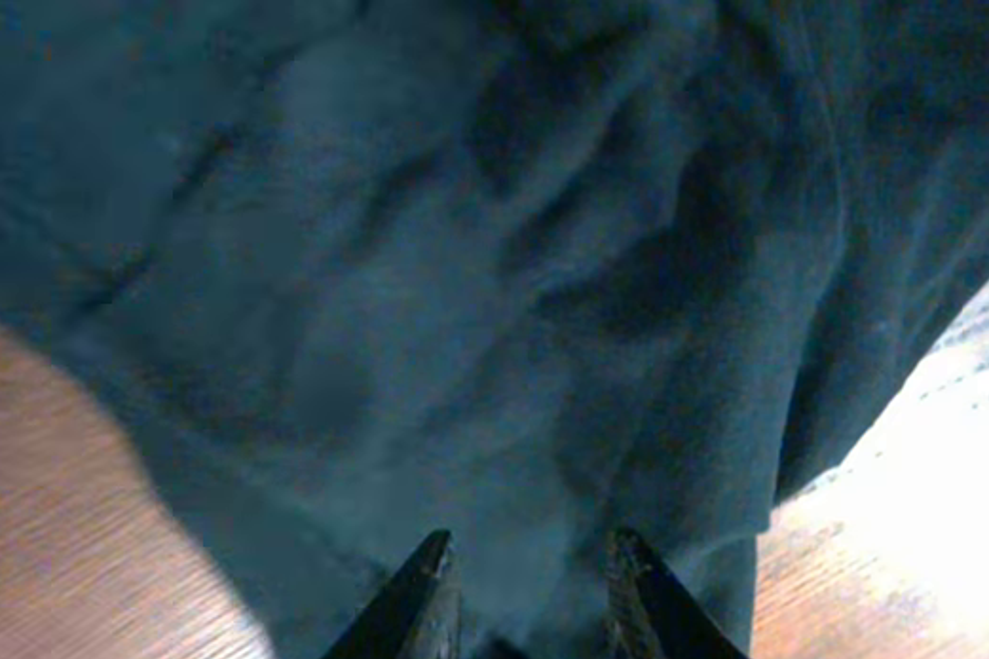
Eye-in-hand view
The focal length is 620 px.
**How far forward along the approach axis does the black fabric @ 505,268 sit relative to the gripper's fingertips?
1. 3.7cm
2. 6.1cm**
2

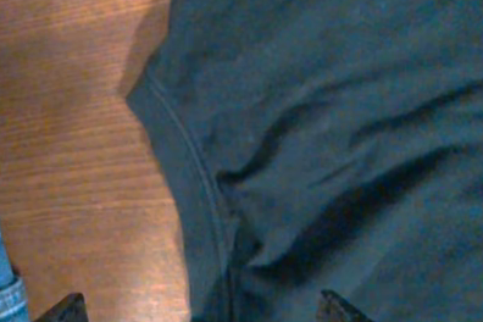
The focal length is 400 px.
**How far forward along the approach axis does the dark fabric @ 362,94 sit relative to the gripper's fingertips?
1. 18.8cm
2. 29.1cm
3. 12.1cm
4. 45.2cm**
3

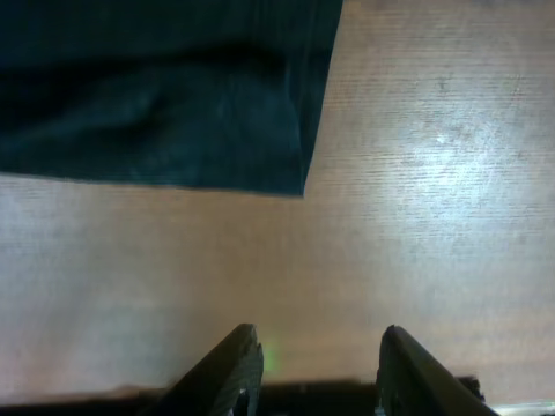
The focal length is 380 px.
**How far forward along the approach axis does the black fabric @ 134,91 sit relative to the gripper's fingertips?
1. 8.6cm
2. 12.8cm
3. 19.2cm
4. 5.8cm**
1

